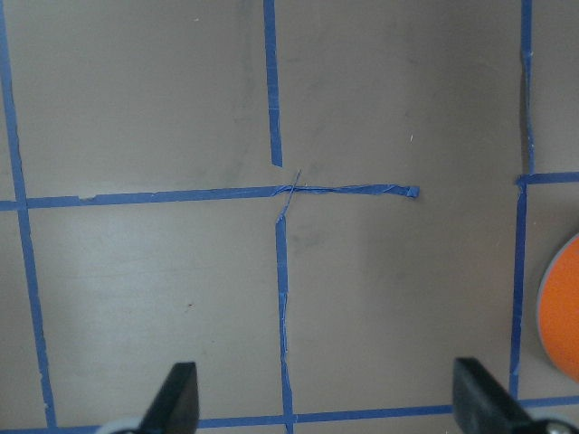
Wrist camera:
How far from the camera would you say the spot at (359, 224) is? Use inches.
16.0 in from the camera.
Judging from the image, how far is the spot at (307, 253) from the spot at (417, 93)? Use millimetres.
It comes to 182 mm.
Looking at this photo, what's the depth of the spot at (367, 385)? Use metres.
Somewhere near 0.430 m.
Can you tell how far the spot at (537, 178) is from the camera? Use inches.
Around 15.9 in.
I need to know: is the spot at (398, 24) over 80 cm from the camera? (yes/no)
no
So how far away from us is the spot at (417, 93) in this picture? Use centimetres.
The camera is 39.0 cm from the spot at (417, 93).
